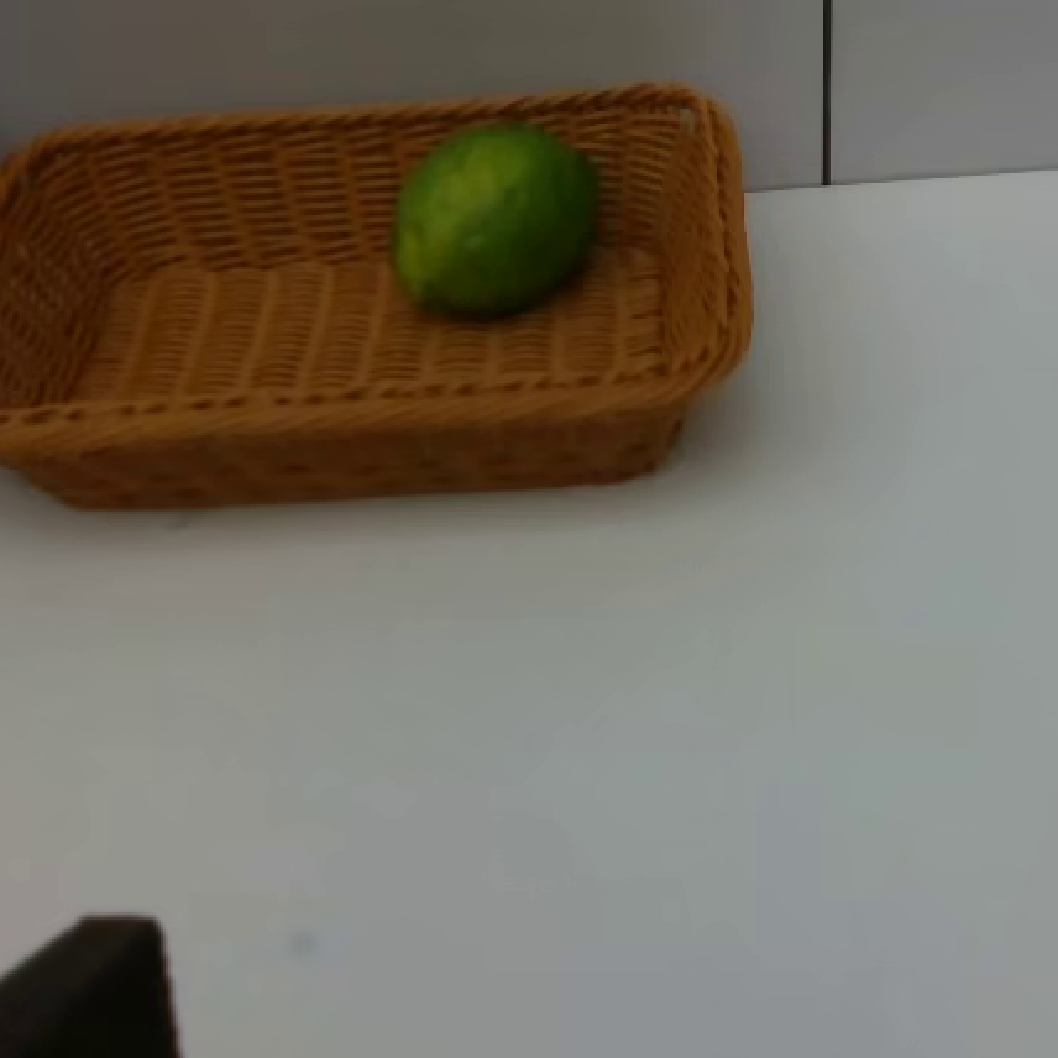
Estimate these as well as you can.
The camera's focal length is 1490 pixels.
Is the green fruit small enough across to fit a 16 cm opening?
Yes
